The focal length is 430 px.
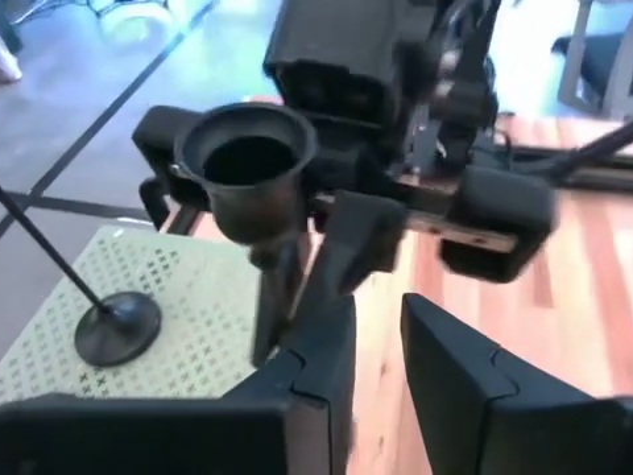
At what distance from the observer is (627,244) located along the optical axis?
0.549 m

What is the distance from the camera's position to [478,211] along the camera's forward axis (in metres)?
0.170

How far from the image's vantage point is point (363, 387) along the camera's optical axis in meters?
0.457

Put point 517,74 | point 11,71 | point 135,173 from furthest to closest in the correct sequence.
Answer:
point 11,71 → point 135,173 → point 517,74

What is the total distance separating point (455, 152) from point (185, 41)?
2734 millimetres

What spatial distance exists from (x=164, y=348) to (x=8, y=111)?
8.975 feet

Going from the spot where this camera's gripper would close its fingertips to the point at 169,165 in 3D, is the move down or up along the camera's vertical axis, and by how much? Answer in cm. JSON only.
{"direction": "up", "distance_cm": 5.4}

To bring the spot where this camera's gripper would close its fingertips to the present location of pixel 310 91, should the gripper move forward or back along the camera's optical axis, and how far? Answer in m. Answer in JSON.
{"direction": "forward", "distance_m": 0.060}

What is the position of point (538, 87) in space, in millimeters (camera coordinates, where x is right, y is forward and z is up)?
(910, 1693, 613)

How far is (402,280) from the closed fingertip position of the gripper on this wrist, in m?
0.448

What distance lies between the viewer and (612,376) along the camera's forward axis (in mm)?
436

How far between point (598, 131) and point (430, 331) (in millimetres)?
791

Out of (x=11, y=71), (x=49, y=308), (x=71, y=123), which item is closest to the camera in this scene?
(x=49, y=308)

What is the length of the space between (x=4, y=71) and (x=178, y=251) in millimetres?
3059

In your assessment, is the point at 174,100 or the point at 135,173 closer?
the point at 135,173

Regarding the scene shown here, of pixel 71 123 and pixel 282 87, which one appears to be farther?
pixel 71 123

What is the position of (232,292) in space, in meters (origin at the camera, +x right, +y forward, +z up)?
(-0.074, 0.387, -0.049)

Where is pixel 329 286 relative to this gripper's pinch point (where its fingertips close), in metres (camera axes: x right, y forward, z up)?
(-0.011, 0.064, 0.000)

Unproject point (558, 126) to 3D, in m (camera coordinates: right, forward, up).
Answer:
(0.419, 0.713, 0.193)

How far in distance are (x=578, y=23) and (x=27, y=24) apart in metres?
3.611

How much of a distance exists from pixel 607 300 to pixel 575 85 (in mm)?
1252

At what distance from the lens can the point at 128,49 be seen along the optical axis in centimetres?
284.7

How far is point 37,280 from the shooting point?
5.342 feet

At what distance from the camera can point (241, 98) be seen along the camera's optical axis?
2.352 m

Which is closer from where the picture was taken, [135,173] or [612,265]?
[612,265]

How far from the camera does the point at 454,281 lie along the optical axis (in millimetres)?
536

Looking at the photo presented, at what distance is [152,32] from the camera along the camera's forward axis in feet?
9.878
